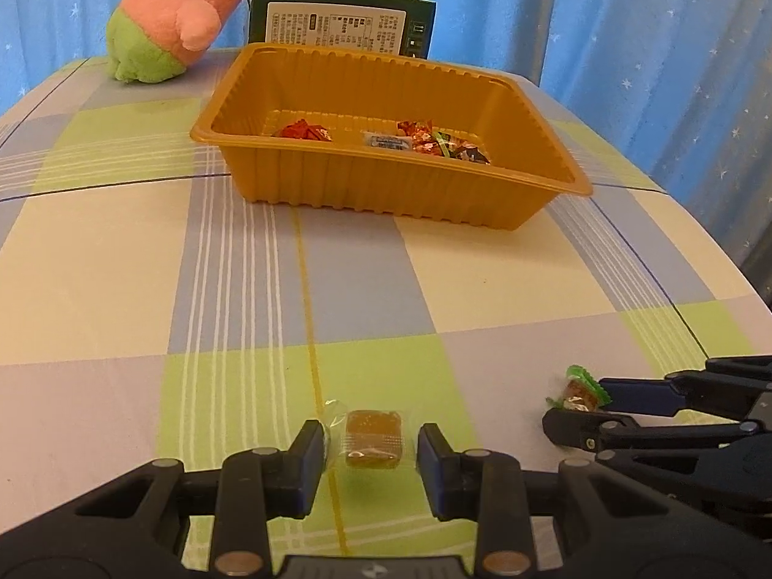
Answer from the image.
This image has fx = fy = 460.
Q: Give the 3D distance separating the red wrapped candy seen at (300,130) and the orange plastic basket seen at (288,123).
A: around 8.3 cm
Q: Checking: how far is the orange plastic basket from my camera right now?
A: around 39.6 cm
